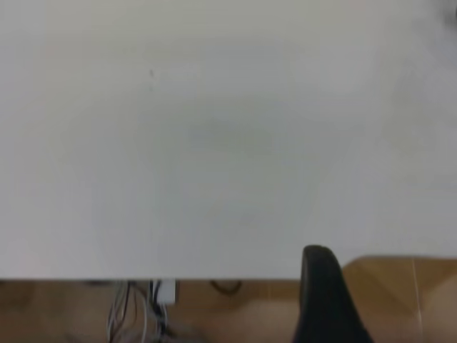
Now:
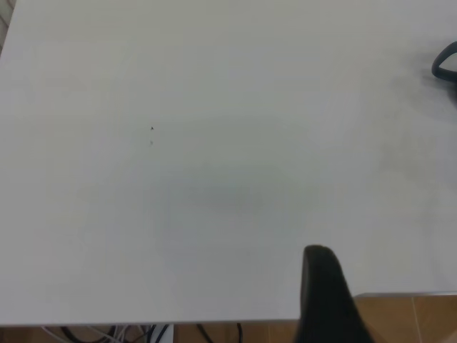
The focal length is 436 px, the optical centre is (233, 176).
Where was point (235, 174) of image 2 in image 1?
[240, 123]
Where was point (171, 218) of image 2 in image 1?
[172, 169]
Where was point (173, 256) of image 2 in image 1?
[174, 208]
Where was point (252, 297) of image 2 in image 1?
[254, 252]
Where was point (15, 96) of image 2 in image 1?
[3, 32]
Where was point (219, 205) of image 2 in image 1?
[222, 157]
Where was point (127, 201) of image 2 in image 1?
[126, 150]
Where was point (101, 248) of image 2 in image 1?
[101, 199]
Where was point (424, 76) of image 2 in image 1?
[446, 19]
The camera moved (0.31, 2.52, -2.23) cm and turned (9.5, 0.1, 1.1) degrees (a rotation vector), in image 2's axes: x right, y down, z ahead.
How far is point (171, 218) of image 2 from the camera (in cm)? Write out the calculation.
Same point in image 1: (172, 169)
Lens distortion: small
Without the rotation = (172, 169) rotated by (-9.5, -0.1, -1.1) degrees = (171, 243)
Parallax in y = 243 - 218 = 25 px
Pixels from centre = 243 - 176 = 67 px
Depth = (focal length * move down - pixels from centre * move ahead) / parallax = (436 * 2.52 - 67 * (-2.23)) / 25 = (1098.72 - (-149.41)) / 25 = 1248.13 / 25 = 49.9 cm
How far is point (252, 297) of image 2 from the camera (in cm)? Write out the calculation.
Same point in image 1: (254, 252)
Lens distortion: small
Without the rotation = (254, 252) rotated by (-9.5, -0.1, -1.1) degrees = (256, 329)
Parallax in y = 329 - 297 = 32 px
Pixels from centre = 329 - 176 = 153 px
Depth = (focal length * move down - pixels from centre * move ahead) / parallax = (436 * 2.52 - 153 * (-2.23)) / 32 = (1098.72 - (-341.19)) / 32 = 1439.91 / 32 = 45.0 cm
